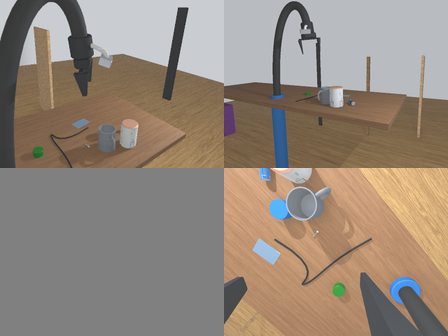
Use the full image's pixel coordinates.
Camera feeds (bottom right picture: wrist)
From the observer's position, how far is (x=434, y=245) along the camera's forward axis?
1240 millimetres

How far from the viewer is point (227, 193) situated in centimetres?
40.2

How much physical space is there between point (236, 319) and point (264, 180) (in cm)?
207.3

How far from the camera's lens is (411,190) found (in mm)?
1126

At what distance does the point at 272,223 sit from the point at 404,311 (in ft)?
1.76

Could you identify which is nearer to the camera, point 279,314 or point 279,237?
point 279,237

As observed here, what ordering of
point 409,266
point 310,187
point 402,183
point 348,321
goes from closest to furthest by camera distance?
point 310,187 → point 409,266 → point 348,321 → point 402,183

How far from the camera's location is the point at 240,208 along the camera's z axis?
0.41 metres

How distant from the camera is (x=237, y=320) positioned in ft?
5.75

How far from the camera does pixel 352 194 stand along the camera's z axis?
0.37 metres

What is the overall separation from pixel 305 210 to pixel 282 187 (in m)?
0.09

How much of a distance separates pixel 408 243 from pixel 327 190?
0.28m

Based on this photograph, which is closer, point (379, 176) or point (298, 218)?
point (298, 218)

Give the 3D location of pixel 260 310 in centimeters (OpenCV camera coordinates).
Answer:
(-29.7, 23.2, 52.2)

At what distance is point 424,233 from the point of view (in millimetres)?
1217

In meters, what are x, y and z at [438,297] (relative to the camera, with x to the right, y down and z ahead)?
(0.336, 0.148, 0.434)

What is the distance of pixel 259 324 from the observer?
1730 millimetres

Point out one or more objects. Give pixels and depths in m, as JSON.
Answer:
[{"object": "battery", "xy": [264, 174], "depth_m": 0.354}, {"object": "cylinder", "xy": [279, 209], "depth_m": 0.356}, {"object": "card", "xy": [266, 251], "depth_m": 0.445}, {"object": "bolt", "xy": [315, 233], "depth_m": 0.407}, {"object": "mug", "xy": [306, 203], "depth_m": 0.384}]
